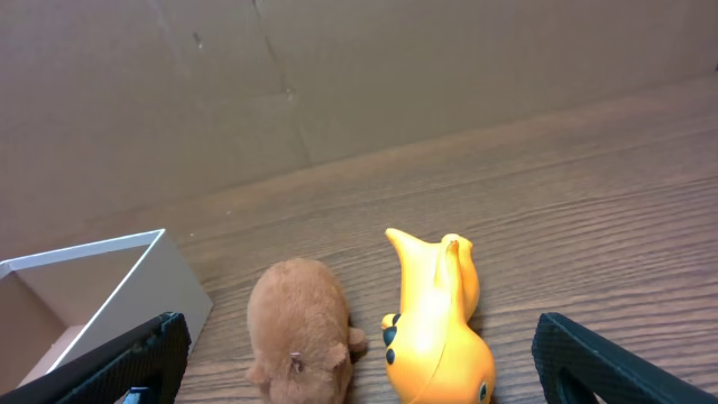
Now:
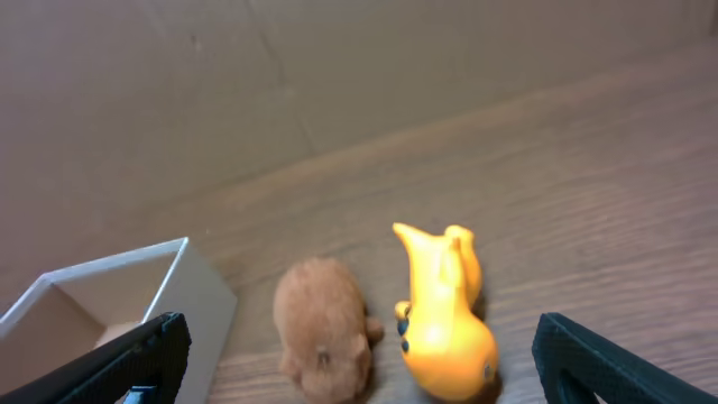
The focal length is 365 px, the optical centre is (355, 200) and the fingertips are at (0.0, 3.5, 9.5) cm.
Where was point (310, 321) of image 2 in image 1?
[285, 321]
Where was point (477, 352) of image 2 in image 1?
[472, 368]
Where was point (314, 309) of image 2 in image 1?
[292, 308]
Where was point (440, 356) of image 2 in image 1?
[430, 368]
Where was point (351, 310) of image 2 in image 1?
[333, 314]
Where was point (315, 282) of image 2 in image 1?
[296, 280]
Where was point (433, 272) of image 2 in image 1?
[427, 276]
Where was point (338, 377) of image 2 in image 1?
[311, 389]
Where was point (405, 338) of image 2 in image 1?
[391, 347]
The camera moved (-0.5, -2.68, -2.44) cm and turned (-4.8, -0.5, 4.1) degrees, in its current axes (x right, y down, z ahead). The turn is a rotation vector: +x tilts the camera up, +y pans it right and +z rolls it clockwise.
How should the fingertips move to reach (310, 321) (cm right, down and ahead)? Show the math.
Same point in image 1: (285, 321)
Lens distortion: small
Without the rotation = (285, 321) rotated by (4.8, 0.5, -4.1) degrees = (297, 292)
Shift in y = 292 - 321 = -29 px
Pixels from centre = 292 - 200 = 92 px
Depth = (focal length * move down - pixels from centre * move ahead) / shift = (365 * (-2.68) - 92 * (-2.44)) / (-29) = (-978.2 - (-224.48)) / (-29) = -753.72 / (-29) = 26.0 cm
Right of the camera = (x - centre x) * depth / focal length = (310 - 355) * 26.0 / 365 = -3.2 cm
Down from the camera = (y - centre y) * depth / focal length = (321 - 200) * 26.0 / 365 = 8.6 cm
From the fingertips = (right, down, depth) - fingertips = (-3.2, 8.6, 26.0) - (0.0, 3.5, 9.5) = (-3.2, 5.1, 16.5) cm
Is that point where the fingertips would close? no
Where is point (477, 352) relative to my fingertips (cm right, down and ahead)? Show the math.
Same point in image 1: (472, 368)
Lens distortion: small
Without the rotation = (472, 368) rotated by (4.8, 0.5, -4.1) degrees = (482, 324)
Shift in y = 324 - 352 = -28 px
Pixels from centre = 324 - 200 = 124 px
Depth = (focal length * move down - pixels from centre * move ahead) / shift = (365 * (-2.68) - 124 * (-2.44)) / (-28) = (-978.2 - (-302.56)) / (-28) = -675.64 / (-28) = 24.1 cm
Right of the camera = (x - centre x) * depth / focal length = (477 - 355) * 24.1 / 365 = 8.1 cm
Down from the camera = (y - centre y) * depth / focal length = (352 - 200) * 24.1 / 365 = 10.0 cm
From the fingertips = (right, down, depth) - fingertips = (8.1, 10.0, 24.1) - (0.0, 3.5, 9.5) = (8.1, 6.5, 14.6) cm
Is that point where the fingertips would close? no
